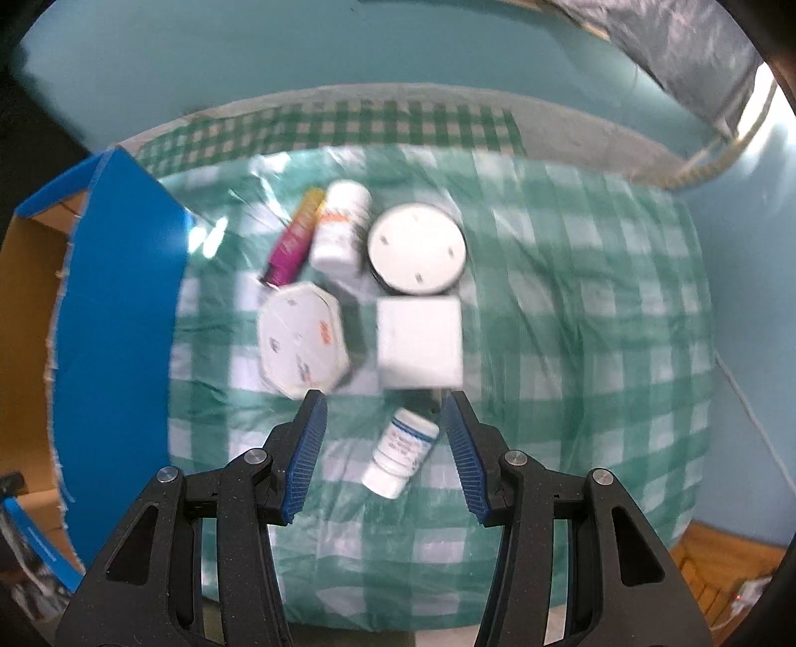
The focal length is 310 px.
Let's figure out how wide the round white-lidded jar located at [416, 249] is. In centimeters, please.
approximately 5.9 cm
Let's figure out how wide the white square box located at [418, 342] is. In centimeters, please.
approximately 4.7 cm
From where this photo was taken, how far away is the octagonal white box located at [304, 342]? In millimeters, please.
approximately 171 mm
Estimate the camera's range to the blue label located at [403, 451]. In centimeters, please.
approximately 15.3 cm
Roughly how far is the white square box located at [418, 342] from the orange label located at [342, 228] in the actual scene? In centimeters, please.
approximately 7.9 cm
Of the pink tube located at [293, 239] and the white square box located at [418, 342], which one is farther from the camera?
the pink tube
